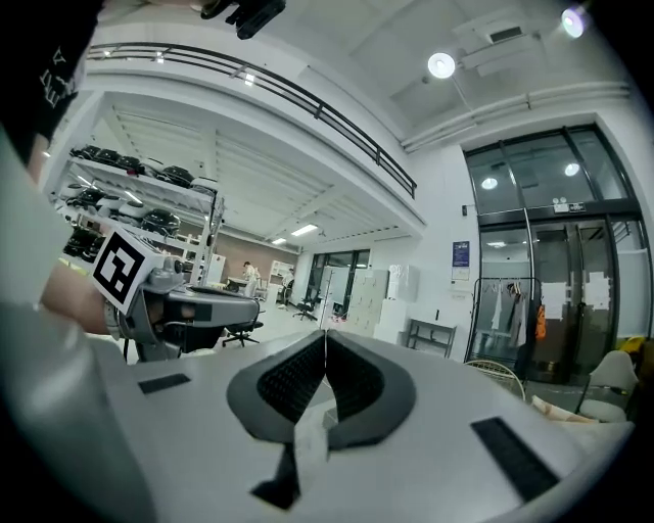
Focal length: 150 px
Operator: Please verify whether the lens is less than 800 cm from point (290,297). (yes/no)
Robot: yes
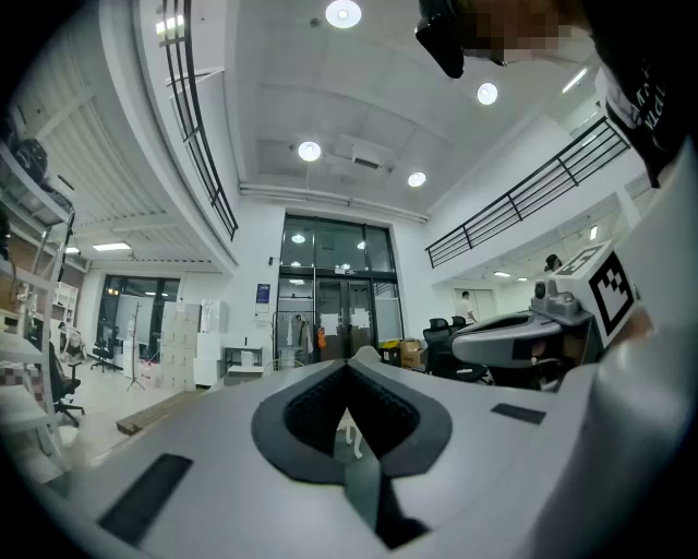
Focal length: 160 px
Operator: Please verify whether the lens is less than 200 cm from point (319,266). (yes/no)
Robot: no
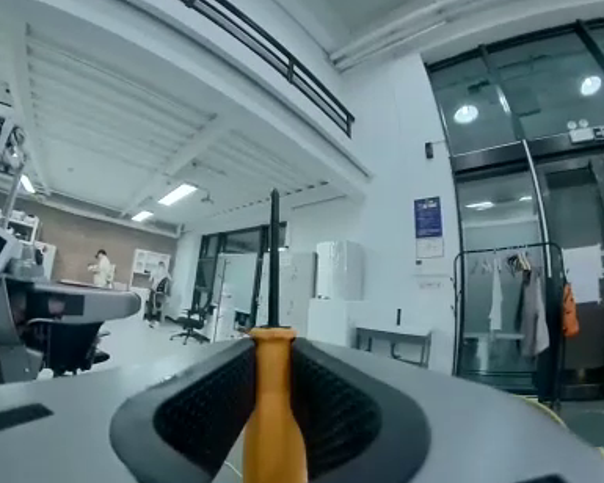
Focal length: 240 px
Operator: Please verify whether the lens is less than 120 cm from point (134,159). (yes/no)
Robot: no
